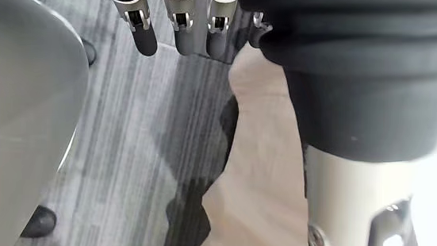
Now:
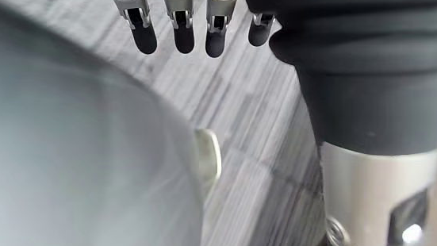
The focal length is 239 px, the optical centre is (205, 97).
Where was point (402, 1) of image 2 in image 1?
on the gripper
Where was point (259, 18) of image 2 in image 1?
on the gripper
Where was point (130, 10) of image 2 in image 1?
on the gripper
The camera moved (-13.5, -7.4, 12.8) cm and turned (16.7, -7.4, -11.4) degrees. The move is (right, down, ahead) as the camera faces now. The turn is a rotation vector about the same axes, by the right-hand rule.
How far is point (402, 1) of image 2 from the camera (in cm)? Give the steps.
In image 1: it moves with the camera, so can't triangulate
Estimated depth ≈ 4.6 cm
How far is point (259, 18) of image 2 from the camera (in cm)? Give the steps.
In image 1: it moves with the camera, so can't triangulate
Estimated depth ≈ 15.2 cm
